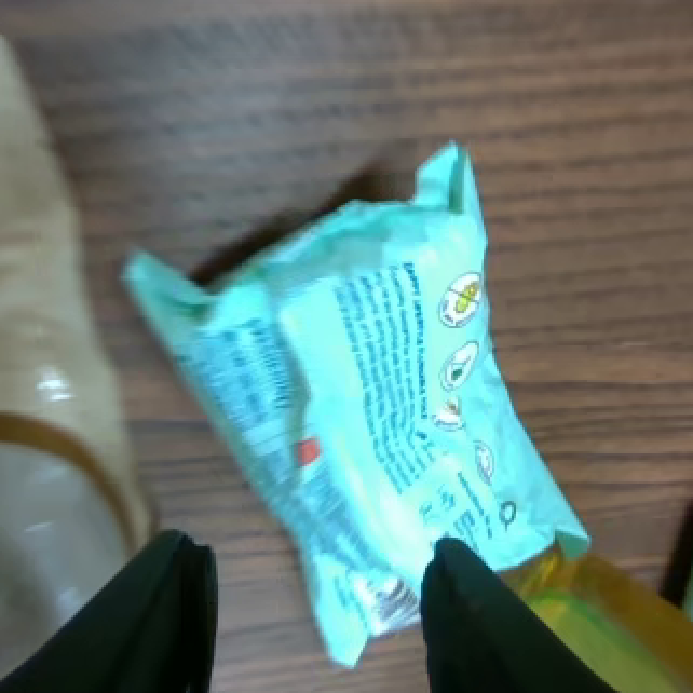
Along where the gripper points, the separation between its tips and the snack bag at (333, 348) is six centimetres.
